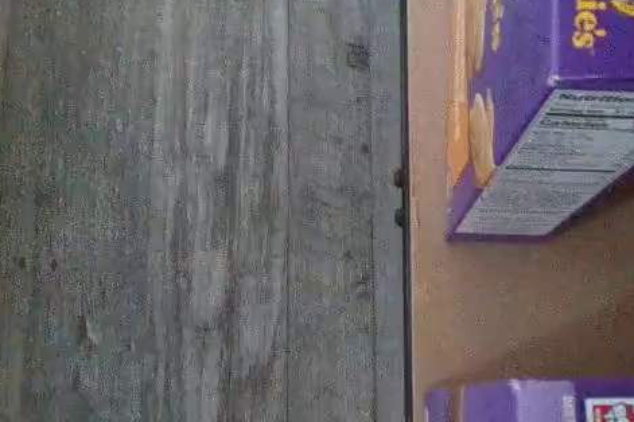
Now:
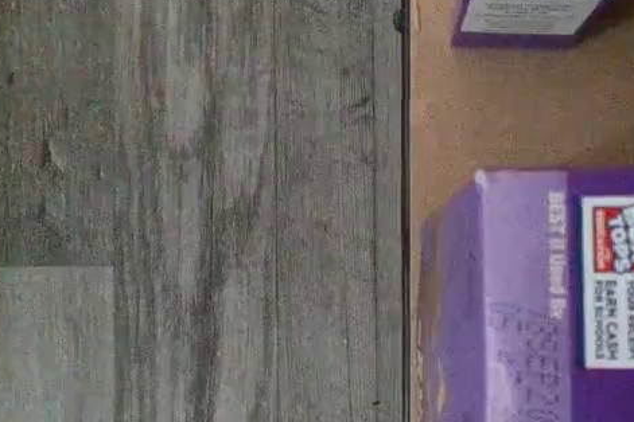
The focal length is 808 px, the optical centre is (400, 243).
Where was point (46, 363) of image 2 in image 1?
out of view
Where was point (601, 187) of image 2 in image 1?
[597, 392]
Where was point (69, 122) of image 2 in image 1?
[105, 303]
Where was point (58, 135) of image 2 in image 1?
[95, 314]
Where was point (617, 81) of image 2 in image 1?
[581, 269]
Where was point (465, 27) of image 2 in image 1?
[459, 230]
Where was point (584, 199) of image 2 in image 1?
[587, 400]
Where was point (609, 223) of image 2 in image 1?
[604, 417]
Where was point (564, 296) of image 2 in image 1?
out of view
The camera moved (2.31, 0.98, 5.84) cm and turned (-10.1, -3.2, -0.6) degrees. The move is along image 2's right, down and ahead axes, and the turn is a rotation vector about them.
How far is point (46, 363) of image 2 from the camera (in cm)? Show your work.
Match in image 1: out of view, so can't triangulate
Estimated depth ≈ 38.3 cm
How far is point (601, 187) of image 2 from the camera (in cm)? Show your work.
Match in image 1: (597, 392)
Lens distortion: small
With the camera's turn undone = (597, 392) rotated by (10.1, 3.2, 0.6) degrees = (641, 251)
Shift in y = 251 - 187 = 64 px
Pixels from centre = 251 - 243 = 8 px
Depth = (focal length × move down - pixels from centre × move ahead) / shift = (808 × 0.98 - 8 × 5.84) / 64 = (791.84 - 46.72) / 64 = 745.12 / 64 = 11.6 cm
